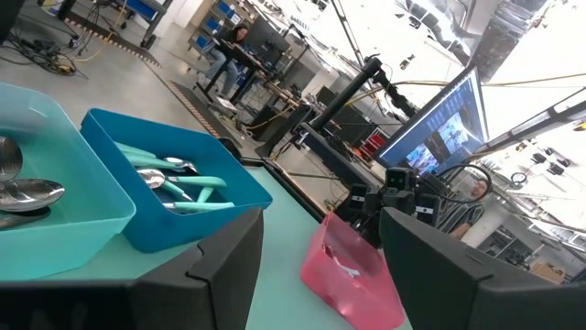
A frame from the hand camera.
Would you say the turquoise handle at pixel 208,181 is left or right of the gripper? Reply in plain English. Confirmed: left.
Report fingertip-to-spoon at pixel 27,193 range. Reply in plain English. 29.9 cm.
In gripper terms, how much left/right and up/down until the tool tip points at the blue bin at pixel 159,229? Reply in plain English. Adjust 15.4 cm left and 11.3 cm down.
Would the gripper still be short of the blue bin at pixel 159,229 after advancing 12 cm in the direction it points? Yes.
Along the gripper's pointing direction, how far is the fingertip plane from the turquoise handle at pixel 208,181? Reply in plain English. Estimated 37.1 cm.
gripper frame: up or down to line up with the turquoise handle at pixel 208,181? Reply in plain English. Move the gripper down.
